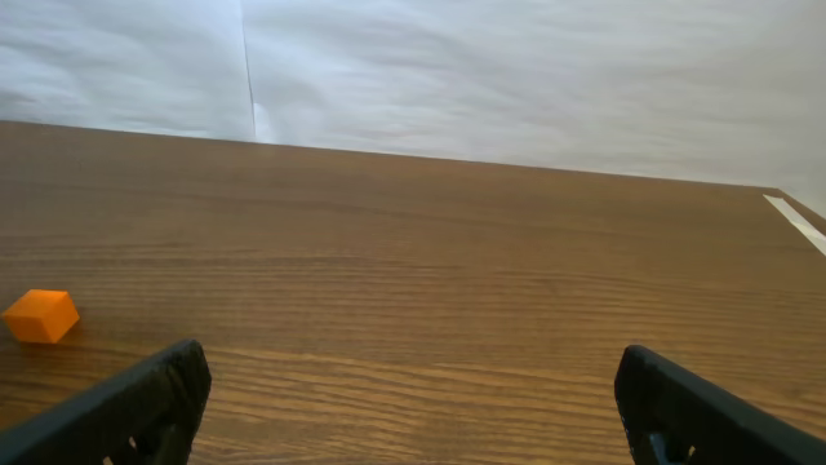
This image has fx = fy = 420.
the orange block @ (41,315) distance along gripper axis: 0.15 meters
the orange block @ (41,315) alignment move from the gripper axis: 0.26 meters to the left and 0.11 meters down
